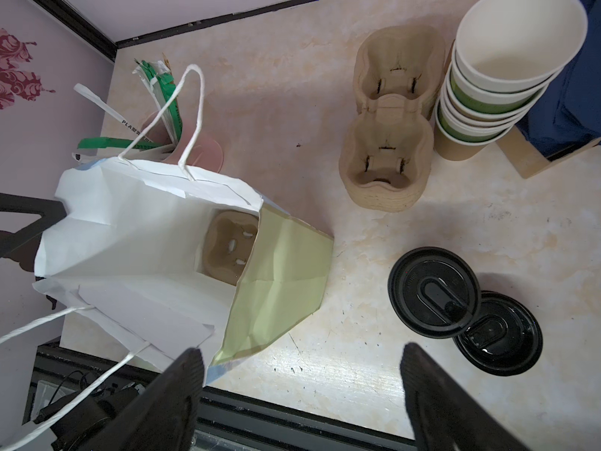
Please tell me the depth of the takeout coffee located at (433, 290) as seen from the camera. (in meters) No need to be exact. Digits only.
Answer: 0.26
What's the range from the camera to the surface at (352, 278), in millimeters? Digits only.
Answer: 407
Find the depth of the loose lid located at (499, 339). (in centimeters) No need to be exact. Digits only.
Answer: 32
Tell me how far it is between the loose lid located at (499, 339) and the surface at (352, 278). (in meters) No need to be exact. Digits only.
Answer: 0.20
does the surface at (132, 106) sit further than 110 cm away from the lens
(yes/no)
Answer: no
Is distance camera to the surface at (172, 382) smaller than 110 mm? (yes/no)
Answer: yes
